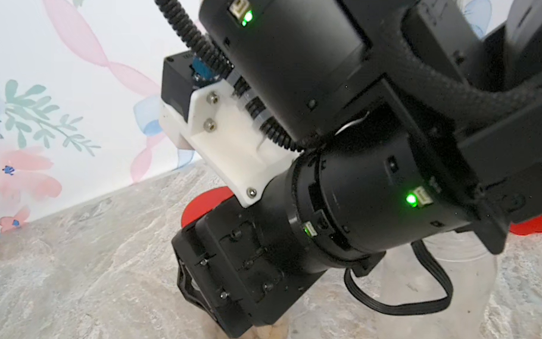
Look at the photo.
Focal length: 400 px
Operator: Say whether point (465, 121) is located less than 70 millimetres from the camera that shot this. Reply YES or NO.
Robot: NO.
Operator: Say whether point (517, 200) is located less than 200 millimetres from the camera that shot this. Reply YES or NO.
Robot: YES.
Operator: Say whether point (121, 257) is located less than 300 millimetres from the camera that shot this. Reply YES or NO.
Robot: NO.
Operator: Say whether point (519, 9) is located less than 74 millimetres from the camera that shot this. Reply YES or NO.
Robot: NO.
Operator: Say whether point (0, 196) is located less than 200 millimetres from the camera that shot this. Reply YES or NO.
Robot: NO.
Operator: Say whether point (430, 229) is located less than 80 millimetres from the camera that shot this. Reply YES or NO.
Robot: NO.
